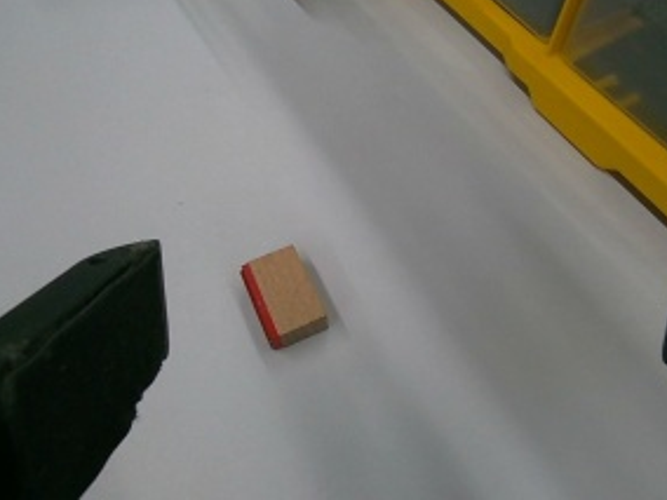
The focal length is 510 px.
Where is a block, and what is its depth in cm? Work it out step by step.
Pixel: (285, 296)
Edges: (269, 254), (304, 336)
Size in the image = sqrt((304 - 269)^2 + (336 - 254)^2) = 89 px
True size ≈ 3.6 cm
Distance = focal length * true size / size in the image = 510 * 3.6 / 89 = 20.6 cm
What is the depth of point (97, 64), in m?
0.290
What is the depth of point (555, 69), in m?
0.260
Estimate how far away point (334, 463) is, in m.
0.186
